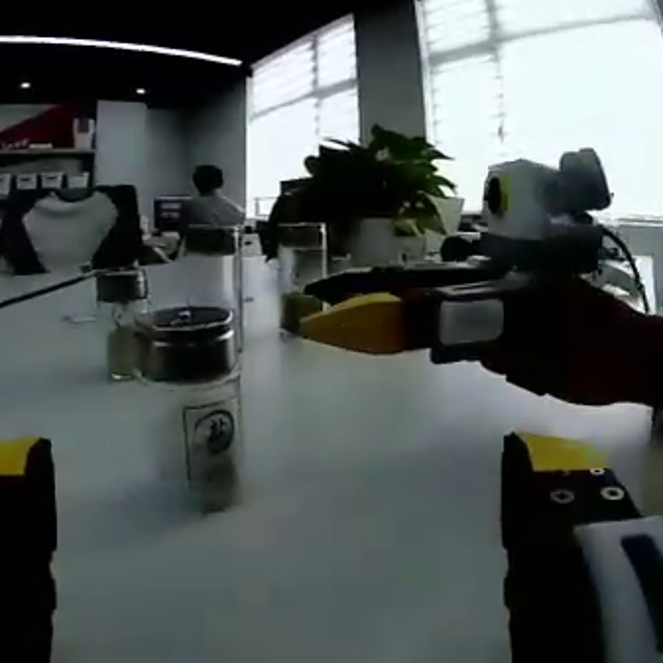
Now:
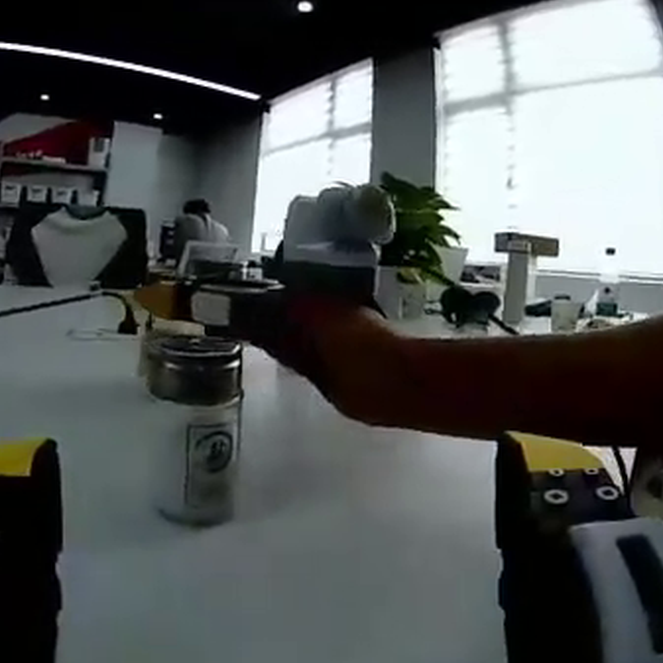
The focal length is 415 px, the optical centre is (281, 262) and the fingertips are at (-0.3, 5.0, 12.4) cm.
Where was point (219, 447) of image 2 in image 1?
[219, 427]
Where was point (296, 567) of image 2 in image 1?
[308, 552]
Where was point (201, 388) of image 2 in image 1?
[195, 365]
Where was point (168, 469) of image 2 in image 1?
[167, 453]
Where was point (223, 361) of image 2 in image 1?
[215, 332]
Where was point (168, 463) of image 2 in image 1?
[167, 447]
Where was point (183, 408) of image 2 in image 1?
[178, 388]
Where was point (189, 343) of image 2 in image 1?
[178, 317]
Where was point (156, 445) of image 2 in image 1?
[152, 430]
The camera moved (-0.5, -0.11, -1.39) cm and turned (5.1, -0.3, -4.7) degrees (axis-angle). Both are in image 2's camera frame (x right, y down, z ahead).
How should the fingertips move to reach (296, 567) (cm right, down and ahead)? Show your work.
Same point in image 1: (308, 552)
Lens distortion: too large to triangulate
Estimated depth ≈ 14.0 cm
Right of the camera ≈ 0.6 cm
Down from the camera ≈ 12.9 cm
Offset = (right, down, depth) − fingertips = (0.6, 12.9, 14.0) − (-0.3, 5.0, 12.4) = (0.9, 7.9, 1.6) cm
Between the fingers? no
